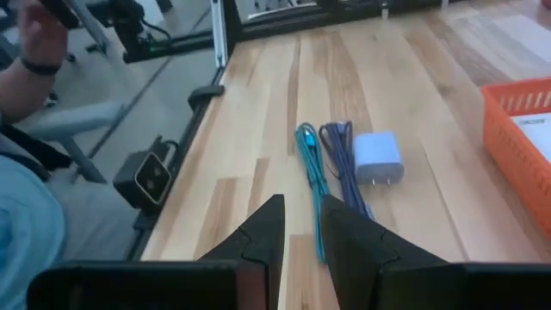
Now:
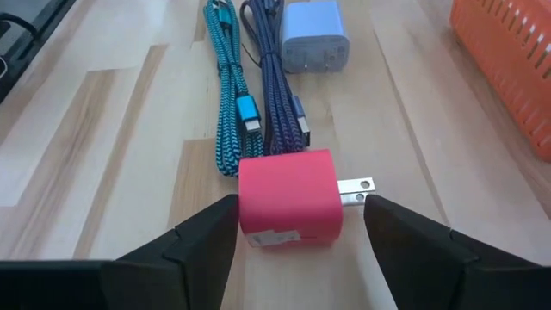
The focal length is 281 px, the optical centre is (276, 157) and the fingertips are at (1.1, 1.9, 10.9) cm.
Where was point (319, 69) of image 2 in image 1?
[383, 182]
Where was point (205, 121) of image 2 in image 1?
[303, 220]
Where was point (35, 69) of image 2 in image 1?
[183, 176]
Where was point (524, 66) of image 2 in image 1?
[538, 193]
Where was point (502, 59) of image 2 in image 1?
[525, 182]
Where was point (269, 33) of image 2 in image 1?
[344, 154]
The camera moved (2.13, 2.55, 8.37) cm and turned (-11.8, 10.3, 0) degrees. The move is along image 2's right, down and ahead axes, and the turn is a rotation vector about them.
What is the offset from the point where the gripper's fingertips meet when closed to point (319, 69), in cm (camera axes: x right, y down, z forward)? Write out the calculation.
Same point in image 1: (383, 182)
Lens distortion: small
Without the rotation = (383, 182) rotated by (11.8, -10.3, 0) degrees = (328, 124)
Shift in y = 124 - 69 = 55 px
Pixels from centre = 124 - 157 = -33 px
Depth = (focal length * move down - pixels from centre * move ahead) / shift = (281 * 2.55 - (-33) * 8.37) / 55 = (716.55 - (-276.21)) / 55 = 992.76 / 55 = 18.1 cm
Right of the camera = (x - centre x) * depth / focal length = (319 - 276) * 18.1 / 281 = 2.8 cm
Down from the camera = (y - centre y) * depth / focal length = (69 - 157) * 18.1 / 281 = -5.7 cm
From the fingertips = (right, down, depth) - fingertips = (2.8, -5.7, 18.1) - (1.1, 1.9, 10.9) = (1.7, -7.6, 7.2) cm
If I closed now, would that point be between the fingertips? no
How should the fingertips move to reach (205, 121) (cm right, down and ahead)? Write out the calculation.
Same point in image 1: (303, 220)
Lens distortion: small
Without the rotation = (303, 220) rotated by (11.8, -10.3, 0) degrees = (252, 161)
Shift in x = 252 - 205 = 47 px
Pixels from centre = 252 - 276 = -24 px
Depth = (focal length * move right - pixels from centre * move ahead) / shift = (281 * 2.13 - (-24) * 8.37) / 47 = (598.53 - (-200.88)) / 47 = 799.41 / 47 = 17.0 cm
Right of the camera = (x - centre x) * depth / focal length = (205 - 276) * 17.0 / 281 = -4.3 cm
Down from the camera = (y - centre y) * depth / focal length = (121 - 157) * 17.0 / 281 = -2.2 cm
From the fingertips = (right, down, depth) - fingertips = (-4.3, -2.2, 17.0) - (1.1, 1.9, 10.9) = (-5.4, -4.1, 6.1) cm
If I closed now, would that point be between the fingertips? no
